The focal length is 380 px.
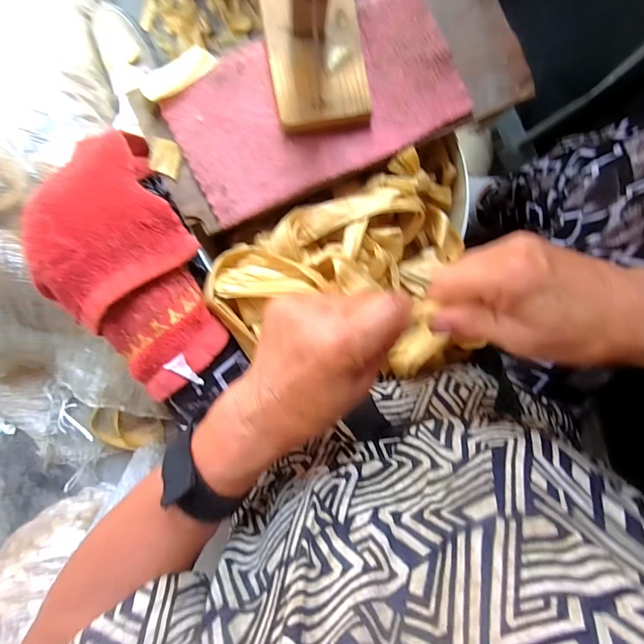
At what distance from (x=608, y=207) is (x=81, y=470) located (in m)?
0.851

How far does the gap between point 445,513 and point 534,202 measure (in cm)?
37.0

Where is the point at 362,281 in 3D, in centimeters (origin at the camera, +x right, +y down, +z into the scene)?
(4.0, -4.1, 36.2)

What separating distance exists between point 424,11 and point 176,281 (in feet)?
1.189

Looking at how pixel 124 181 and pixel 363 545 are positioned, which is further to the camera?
pixel 124 181

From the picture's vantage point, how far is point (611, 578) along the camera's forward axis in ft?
0.571

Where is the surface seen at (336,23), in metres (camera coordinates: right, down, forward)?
(0.014, -0.286, 0.335)

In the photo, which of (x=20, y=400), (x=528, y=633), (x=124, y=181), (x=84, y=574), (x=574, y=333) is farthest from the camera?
(x=20, y=400)

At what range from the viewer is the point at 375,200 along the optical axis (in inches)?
14.75

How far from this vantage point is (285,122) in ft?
1.141

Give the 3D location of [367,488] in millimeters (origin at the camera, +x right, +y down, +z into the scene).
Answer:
(31, 109, 267)

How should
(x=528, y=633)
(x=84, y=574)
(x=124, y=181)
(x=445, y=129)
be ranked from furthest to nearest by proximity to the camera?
(x=445, y=129)
(x=124, y=181)
(x=84, y=574)
(x=528, y=633)

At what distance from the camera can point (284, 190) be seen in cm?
36.7

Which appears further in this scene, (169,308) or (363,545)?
(169,308)

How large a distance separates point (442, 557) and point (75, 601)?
220 mm

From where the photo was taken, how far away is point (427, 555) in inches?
8.46

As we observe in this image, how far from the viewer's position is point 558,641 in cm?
15.9

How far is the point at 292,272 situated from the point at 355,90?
0.609 feet

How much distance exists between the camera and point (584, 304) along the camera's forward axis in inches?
7.55

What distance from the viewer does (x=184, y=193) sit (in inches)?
14.62

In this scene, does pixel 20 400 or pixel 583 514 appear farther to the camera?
pixel 20 400

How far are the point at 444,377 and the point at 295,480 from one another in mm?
166

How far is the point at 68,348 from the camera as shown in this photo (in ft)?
2.078
